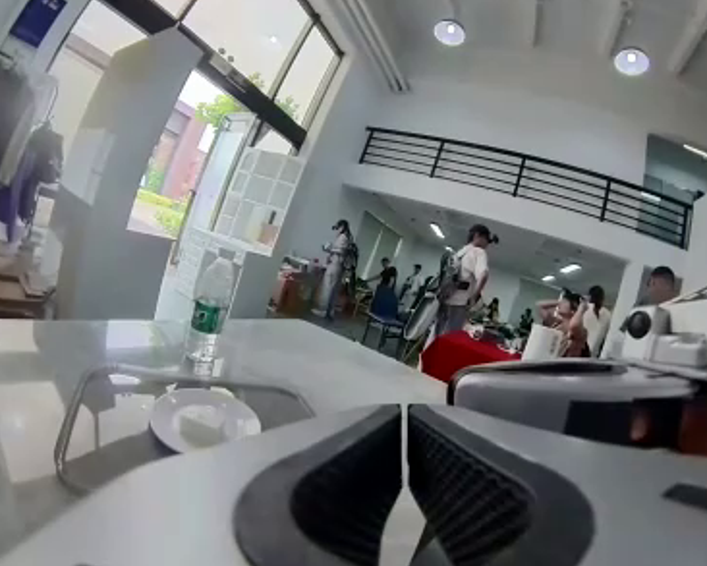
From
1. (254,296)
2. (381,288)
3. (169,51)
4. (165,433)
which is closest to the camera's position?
(165,433)

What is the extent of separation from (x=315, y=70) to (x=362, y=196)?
2.60 meters

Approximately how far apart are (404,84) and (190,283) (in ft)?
16.91

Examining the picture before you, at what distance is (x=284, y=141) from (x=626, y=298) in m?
5.84

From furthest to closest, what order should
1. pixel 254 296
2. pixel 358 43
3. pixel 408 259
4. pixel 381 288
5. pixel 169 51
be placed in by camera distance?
pixel 408 259
pixel 358 43
pixel 381 288
pixel 254 296
pixel 169 51

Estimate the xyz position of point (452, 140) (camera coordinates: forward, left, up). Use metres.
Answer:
(4.589, -1.730, 2.559)

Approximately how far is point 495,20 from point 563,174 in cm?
314.1

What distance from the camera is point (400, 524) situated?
1.009 feet

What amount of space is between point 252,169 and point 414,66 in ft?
14.21

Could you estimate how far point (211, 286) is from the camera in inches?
21.13

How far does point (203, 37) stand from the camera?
2553mm

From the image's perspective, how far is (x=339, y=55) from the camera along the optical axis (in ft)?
14.06

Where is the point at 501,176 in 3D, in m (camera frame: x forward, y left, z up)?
(4.249, -2.450, 1.778)

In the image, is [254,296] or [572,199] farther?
[572,199]

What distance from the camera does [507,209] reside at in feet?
13.02

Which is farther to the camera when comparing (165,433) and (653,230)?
(653,230)

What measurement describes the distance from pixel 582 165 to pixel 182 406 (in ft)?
18.13

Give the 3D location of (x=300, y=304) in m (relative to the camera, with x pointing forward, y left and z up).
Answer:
(4.407, 0.801, -0.323)

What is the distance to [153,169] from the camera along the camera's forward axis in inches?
126.00

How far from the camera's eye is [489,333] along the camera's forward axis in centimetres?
183.0

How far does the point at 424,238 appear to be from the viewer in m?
6.27

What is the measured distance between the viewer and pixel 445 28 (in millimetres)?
3369

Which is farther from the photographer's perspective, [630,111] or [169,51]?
[630,111]
